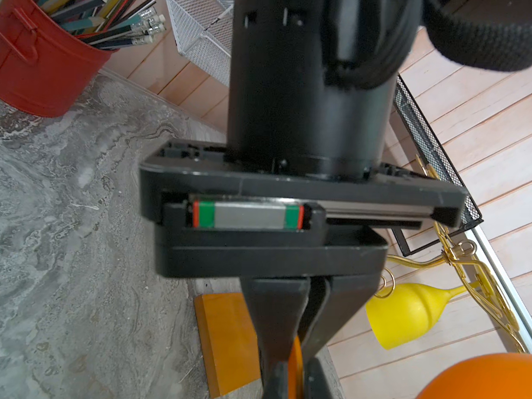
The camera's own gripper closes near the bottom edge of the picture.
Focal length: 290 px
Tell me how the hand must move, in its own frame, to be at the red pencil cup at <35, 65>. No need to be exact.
left by 0.27 meters, up by 0.08 meters, forward by 0.26 meters
